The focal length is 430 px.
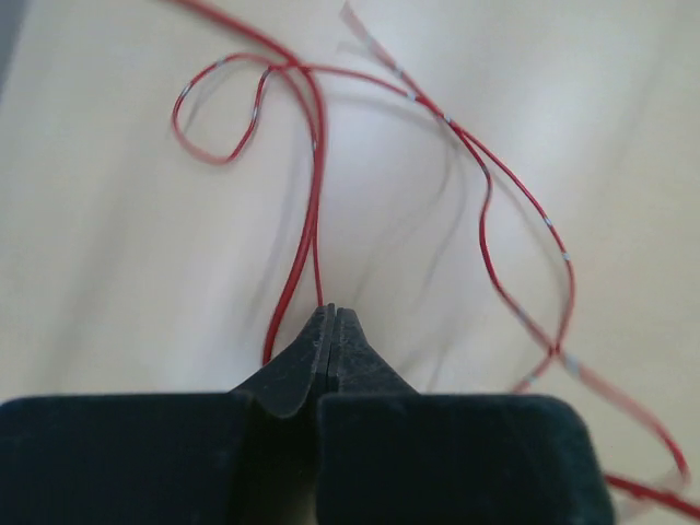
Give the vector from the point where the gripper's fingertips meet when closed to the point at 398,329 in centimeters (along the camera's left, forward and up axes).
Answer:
(-2.3, 0.8, -0.6)

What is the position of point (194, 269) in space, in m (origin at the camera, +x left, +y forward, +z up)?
(0.056, 0.151, 0.000)

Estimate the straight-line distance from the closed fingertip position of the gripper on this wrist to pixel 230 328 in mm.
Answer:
39

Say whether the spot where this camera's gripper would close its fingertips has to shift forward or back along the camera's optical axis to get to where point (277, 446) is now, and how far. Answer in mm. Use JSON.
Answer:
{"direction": "back", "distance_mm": 103}

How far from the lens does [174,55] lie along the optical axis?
0.477 feet

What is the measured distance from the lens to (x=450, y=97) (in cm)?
15.3

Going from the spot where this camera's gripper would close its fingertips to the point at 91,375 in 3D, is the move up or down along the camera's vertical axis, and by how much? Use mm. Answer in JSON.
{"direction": "down", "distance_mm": 22}

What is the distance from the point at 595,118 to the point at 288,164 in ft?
0.375

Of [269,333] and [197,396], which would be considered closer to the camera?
[197,396]

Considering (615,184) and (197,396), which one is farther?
(615,184)

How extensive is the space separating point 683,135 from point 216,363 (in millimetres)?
193

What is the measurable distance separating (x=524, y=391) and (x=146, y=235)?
0.493 ft

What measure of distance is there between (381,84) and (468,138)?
37 millimetres

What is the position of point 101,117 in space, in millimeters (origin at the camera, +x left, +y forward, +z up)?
(86, 145, 52)

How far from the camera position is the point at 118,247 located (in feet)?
0.488

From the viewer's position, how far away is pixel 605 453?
0.546 feet

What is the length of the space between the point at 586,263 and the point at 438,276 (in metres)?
0.057

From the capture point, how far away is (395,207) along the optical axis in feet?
0.506

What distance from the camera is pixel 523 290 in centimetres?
16.0

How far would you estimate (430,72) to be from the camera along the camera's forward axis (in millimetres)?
152

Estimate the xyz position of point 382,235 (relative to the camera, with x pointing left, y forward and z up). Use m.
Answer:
(-0.010, 0.155, 0.012)

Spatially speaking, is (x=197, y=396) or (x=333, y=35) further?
(x=333, y=35)

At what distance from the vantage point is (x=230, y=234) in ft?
0.496

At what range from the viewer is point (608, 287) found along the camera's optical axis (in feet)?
0.530

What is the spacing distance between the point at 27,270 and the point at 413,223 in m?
0.136
